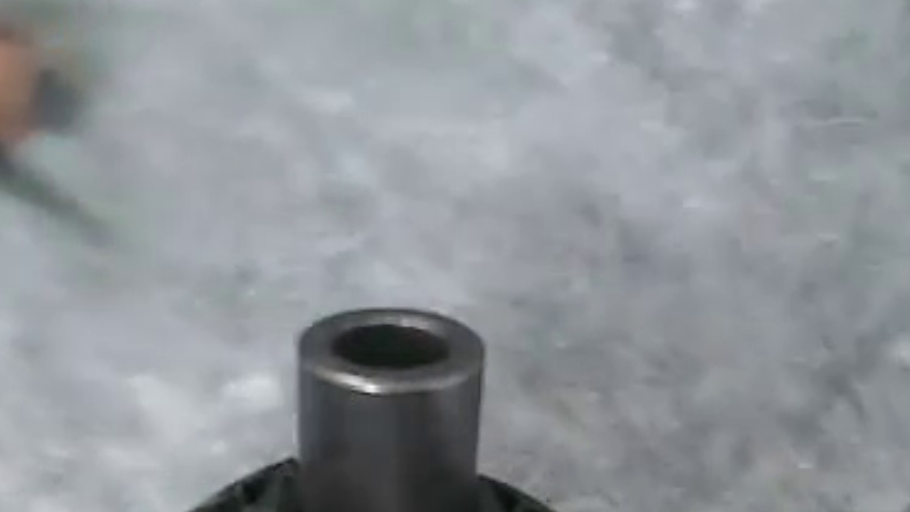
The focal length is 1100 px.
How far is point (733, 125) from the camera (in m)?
0.166
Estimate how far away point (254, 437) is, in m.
0.161
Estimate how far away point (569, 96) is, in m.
0.162
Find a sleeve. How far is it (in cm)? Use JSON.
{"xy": [386, 413], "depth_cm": 10.9}
